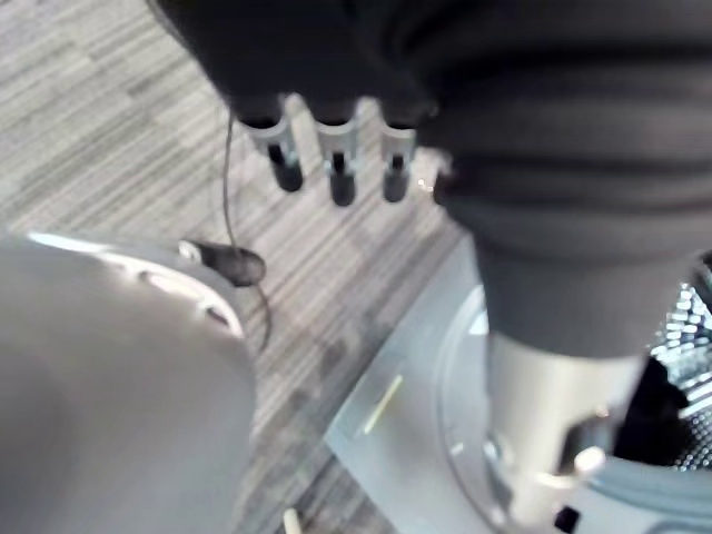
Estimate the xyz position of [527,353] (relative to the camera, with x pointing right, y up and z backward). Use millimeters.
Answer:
(34, -17, -70)

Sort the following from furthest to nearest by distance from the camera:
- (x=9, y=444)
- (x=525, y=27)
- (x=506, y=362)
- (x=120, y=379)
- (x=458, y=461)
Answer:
(x=458, y=461) > (x=120, y=379) > (x=9, y=444) > (x=506, y=362) > (x=525, y=27)

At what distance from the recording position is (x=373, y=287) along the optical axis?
0.641 meters

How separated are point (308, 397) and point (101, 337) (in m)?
0.454

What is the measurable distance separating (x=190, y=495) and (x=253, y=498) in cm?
44.6

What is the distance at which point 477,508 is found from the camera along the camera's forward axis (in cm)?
27.3

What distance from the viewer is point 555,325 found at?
0.208 ft

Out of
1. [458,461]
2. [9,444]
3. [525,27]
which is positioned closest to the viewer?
[525,27]

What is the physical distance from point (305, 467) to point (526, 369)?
0.581 m

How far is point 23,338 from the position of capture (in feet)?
0.448

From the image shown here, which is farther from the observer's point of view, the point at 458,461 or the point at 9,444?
the point at 458,461

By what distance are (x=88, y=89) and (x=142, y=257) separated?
0.515 metres

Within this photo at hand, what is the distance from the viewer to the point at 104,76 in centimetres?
51.8

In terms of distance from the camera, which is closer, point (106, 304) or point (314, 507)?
point (106, 304)

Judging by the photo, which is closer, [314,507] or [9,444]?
[9,444]

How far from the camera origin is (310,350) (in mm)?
582

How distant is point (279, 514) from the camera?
529 millimetres

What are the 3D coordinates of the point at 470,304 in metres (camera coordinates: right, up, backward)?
(0.156, -0.044, -0.492)

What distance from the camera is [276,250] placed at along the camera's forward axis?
22.88 inches

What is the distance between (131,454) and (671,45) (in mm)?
199

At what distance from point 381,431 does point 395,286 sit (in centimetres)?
28.6

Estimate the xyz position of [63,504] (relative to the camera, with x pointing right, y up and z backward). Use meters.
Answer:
(-0.110, -0.085, -0.121)

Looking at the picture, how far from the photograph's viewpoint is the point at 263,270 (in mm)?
566
